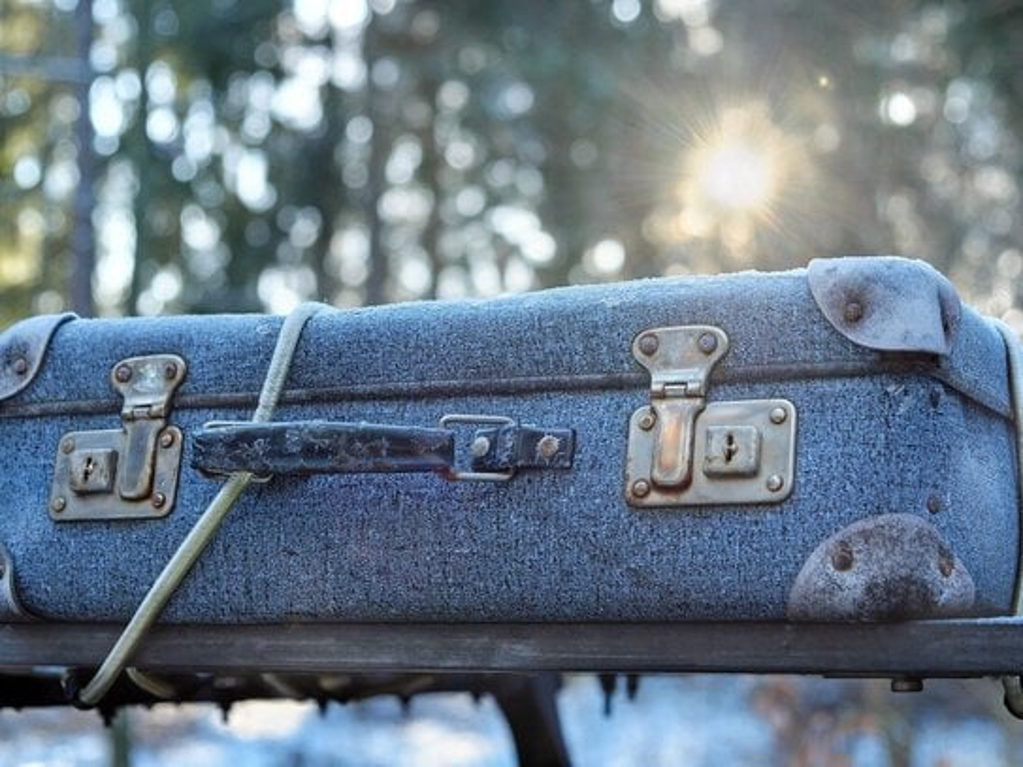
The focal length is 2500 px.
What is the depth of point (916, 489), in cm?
109.7
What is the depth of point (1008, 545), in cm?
119.7
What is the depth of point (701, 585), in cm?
112.2
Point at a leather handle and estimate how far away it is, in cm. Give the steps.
Position in the image: (321, 449)
Edge pixels: (194, 447), (453, 449)
Apparent size = √((453 - 194)² + (449 - 447)²) = 259 px
Actual size ≈ 11.9 cm
Distance = focal length · actual size / apparent size = 2500 · 11.9 / 259 = 114.9 cm
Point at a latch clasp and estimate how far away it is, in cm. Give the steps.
Position in the image: (703, 430)
Edge pixels: (639, 334), (750, 502)
Apparent size = √((750 - 639)² + (502 - 334)²) = 201 px
Actual size ≈ 9.1 cm
Distance = focal length · actual size / apparent size = 2500 · 9.1 / 201 = 113.2 cm
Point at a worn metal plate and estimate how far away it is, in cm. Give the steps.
Position in the image: (707, 460)
Edge pixels: (626, 475), (794, 441)
Apparent size = √((794 - 626)² + (475 - 441)²) = 171 px
Actual size ≈ 7.7 cm
Distance = focal length · actual size / apparent size = 2500 · 7.7 / 171 = 112.6 cm
